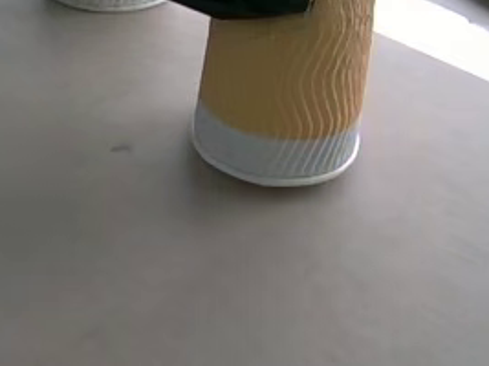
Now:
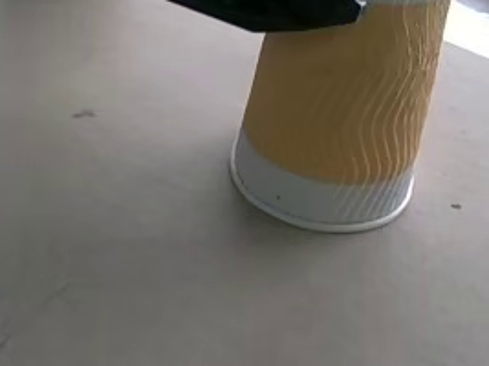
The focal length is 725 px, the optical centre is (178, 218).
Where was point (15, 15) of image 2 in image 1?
[57, 43]
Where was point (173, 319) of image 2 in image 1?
[204, 362]
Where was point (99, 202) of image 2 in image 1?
[134, 237]
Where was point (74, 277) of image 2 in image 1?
[106, 314]
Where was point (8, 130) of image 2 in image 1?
[45, 161]
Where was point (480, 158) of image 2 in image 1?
out of view
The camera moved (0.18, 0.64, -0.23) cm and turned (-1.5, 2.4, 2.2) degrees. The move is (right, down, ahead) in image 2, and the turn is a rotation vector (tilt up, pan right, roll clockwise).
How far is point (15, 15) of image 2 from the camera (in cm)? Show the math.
In image 1: (57, 43)
Lens distortion: small
Corrected for the turn = (57, 43) rotated by (1.5, -2.4, -2.2) degrees = (18, 27)
Shift in y = 27 - 15 = 12 px
Pixels from centre = 27 - 218 = -191 px
Depth = (focal length * move down - pixels from centre * move ahead) / shift = (725 * 0.64 - (-191) * (-0.23)) / 12 = (464 - 43.93) / 12 = 420.07 / 12 = 35.0 cm
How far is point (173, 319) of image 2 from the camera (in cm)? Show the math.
In image 1: (204, 362)
Lens distortion: small
Corrected for the turn = (204, 362) rotated by (1.5, -2.4, -2.2) degrees = (179, 342)
Shift in y = 342 - 319 = 23 px
Pixels from centre = 342 - 218 = 124 px
Depth = (focal length * move down - pixels from centre * move ahead) / shift = (725 * 0.64 - 124 * (-0.23)) / 23 = (464 - (-28.52)) / 23 = 492.52 / 23 = 21.4 cm
